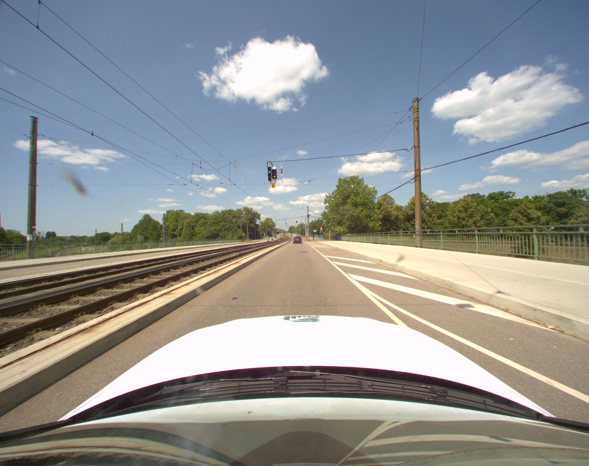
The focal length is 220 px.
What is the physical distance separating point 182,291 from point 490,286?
7107 millimetres

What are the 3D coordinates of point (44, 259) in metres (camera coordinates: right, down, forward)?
(-19.18, 2.10, 16.63)

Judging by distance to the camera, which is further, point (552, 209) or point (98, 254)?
point (552, 209)

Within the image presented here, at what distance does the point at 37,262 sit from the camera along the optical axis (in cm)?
1467

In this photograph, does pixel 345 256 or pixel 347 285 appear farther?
pixel 345 256

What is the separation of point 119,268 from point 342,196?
41.8 meters

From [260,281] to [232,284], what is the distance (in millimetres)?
875

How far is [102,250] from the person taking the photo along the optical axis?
77.3 ft

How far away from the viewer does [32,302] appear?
4521 millimetres

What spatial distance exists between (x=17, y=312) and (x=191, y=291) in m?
3.03

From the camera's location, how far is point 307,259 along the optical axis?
12989 mm

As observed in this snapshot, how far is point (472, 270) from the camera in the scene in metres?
6.76

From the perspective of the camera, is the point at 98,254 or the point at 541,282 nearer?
the point at 541,282

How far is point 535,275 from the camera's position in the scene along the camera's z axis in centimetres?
571

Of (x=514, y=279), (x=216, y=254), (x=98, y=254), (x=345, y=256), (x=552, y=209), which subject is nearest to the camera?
(x=514, y=279)

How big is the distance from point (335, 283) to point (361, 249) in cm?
1087

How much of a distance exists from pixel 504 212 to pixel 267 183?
71.0m

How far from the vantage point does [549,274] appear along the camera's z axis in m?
5.74

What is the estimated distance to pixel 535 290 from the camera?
4503mm

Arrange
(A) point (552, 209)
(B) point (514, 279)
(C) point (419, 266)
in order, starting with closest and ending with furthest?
(B) point (514, 279) → (C) point (419, 266) → (A) point (552, 209)

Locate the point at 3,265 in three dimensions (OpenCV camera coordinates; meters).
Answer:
(-17.75, 2.02, 13.25)

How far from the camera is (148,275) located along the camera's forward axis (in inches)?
313

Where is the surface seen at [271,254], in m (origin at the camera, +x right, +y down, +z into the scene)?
(-2.17, 1.75, 17.53)
